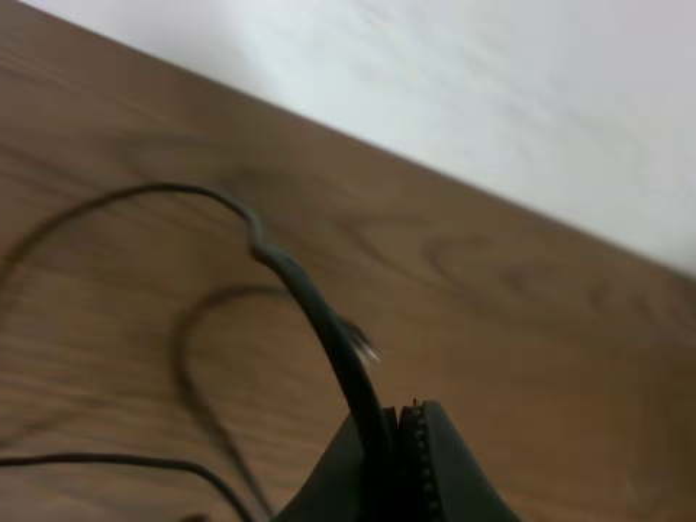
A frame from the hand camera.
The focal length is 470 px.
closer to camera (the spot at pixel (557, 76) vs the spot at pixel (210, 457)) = spot at pixel (210, 457)
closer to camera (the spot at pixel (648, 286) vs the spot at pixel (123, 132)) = spot at pixel (123, 132)
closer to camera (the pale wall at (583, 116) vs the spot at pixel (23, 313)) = spot at pixel (23, 313)
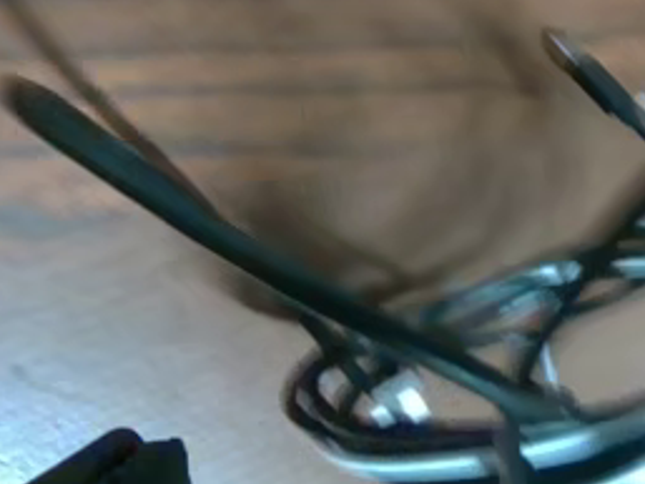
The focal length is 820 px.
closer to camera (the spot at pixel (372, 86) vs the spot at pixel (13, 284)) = spot at pixel (13, 284)
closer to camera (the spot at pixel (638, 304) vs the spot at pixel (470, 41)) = spot at pixel (470, 41)
